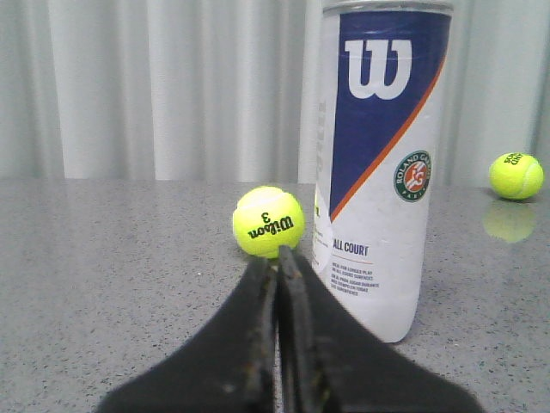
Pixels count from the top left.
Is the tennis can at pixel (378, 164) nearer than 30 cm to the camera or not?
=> yep
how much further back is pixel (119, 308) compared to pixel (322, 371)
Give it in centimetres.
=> approximately 25.3 cm
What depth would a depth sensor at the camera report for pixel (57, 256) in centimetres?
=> approximately 40.3 cm
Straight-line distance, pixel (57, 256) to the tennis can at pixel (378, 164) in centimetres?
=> approximately 32.2 cm
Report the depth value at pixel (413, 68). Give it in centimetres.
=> approximately 22.5 cm
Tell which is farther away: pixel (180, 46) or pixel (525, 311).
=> pixel (180, 46)
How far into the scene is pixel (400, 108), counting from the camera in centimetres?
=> approximately 23.1 cm
